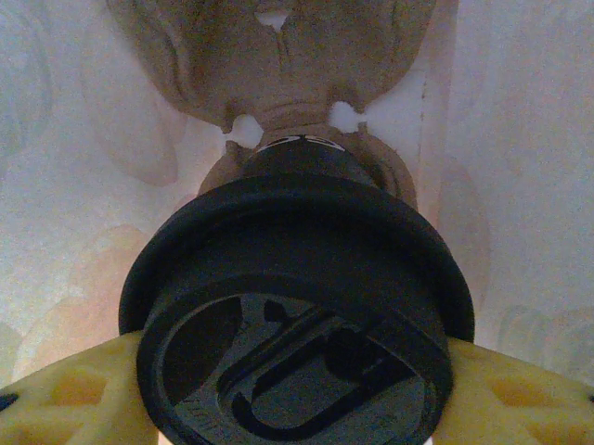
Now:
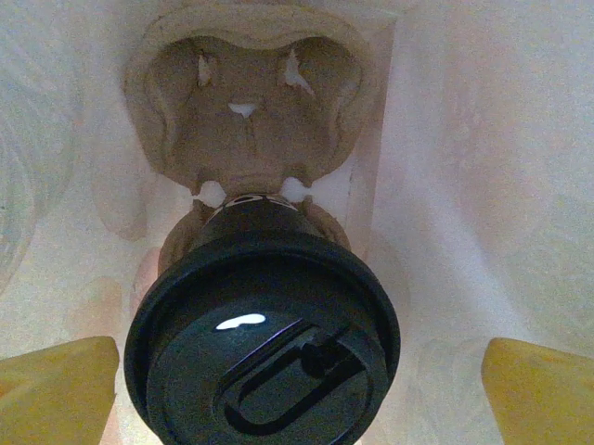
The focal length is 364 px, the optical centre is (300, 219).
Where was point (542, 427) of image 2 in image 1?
on the gripper
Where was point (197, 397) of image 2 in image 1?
moved
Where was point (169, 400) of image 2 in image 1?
moved
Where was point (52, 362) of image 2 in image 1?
on the gripper
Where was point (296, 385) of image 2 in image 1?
moved
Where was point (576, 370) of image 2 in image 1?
on the gripper
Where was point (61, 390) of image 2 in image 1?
on the gripper
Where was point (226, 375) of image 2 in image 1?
moved
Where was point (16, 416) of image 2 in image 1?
on the gripper
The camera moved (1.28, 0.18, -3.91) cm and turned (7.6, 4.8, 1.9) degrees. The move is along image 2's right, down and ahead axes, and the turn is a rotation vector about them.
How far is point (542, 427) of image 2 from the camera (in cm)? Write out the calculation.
In image 1: it moves with the camera, so can't triangulate
Estimated depth ≈ 7.2 cm
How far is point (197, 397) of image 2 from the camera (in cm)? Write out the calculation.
In image 1: it moved, so can't triangulate
Estimated depth ≈ 8.3 cm
